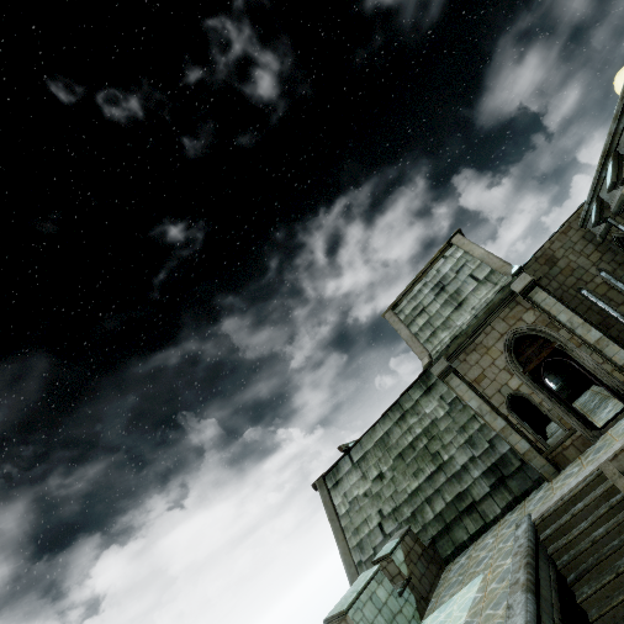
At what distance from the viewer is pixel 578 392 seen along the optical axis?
66.0 ft

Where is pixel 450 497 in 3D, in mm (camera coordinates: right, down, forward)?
(5118, 6728, 13950)

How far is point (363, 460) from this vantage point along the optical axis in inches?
702

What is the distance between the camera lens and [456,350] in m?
13.2

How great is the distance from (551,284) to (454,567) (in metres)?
11.5

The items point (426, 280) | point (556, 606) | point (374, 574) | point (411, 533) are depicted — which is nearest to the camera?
point (556, 606)

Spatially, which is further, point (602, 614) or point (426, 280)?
point (426, 280)

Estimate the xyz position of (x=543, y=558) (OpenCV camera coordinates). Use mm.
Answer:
(5331, 5617, 8681)

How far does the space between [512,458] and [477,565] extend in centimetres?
397

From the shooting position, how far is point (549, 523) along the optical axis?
9.56m

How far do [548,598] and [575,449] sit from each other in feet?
17.8

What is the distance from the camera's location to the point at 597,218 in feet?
42.2

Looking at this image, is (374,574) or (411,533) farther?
(411,533)

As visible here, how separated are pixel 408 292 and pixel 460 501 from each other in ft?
26.7

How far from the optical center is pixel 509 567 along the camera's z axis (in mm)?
8391

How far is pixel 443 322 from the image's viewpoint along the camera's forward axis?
1439 centimetres

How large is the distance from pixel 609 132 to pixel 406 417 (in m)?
12.2

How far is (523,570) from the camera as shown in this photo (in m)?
7.46

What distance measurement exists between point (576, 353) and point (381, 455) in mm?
8983

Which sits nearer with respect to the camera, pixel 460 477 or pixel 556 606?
pixel 556 606

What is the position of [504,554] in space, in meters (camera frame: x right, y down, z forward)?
(4.79, 5.94, 9.36)

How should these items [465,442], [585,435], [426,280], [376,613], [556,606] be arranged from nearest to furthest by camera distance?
[556,606] → [376,613] → [585,435] → [465,442] → [426,280]

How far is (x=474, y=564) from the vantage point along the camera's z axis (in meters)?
10.7
